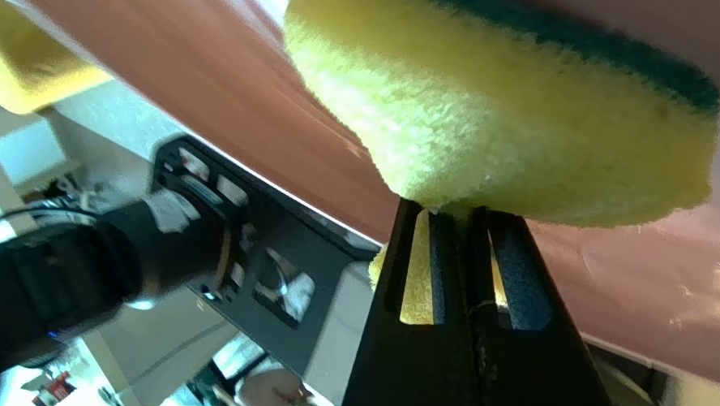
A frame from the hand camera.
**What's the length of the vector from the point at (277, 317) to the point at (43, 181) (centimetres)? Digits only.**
308.4

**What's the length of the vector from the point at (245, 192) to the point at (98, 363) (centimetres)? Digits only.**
117.7

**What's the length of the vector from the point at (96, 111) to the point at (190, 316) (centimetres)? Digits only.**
143.0

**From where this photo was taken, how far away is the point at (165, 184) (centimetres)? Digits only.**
48.0

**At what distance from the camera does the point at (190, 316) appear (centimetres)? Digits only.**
161.3

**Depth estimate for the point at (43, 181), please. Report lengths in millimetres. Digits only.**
3056

